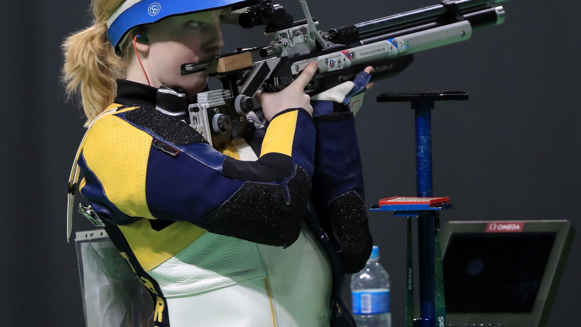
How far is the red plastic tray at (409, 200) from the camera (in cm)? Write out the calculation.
Edges: (378, 201), (449, 201)
Actual span ≈ 14.8 cm
Span in pixels = 449 − 378 = 71 px
Focal length ≈ 4440 px
Distance from the camera = focal length × actual span ÷ span in pixels = 4440 × 14.8 ÷ 71 = 925.5 cm
